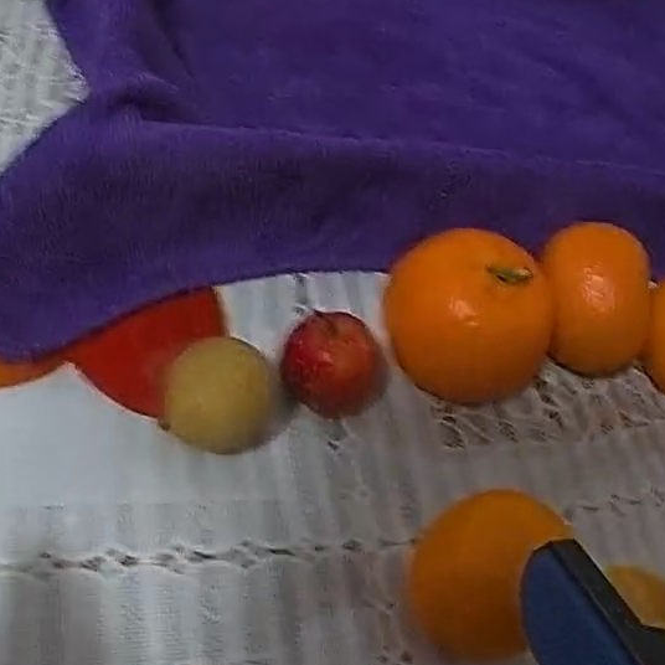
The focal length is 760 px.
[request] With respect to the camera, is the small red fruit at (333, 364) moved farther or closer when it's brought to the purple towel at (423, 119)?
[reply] Farther
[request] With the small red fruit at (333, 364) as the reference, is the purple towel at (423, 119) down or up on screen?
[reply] Up
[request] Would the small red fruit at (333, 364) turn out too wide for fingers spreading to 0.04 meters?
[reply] No
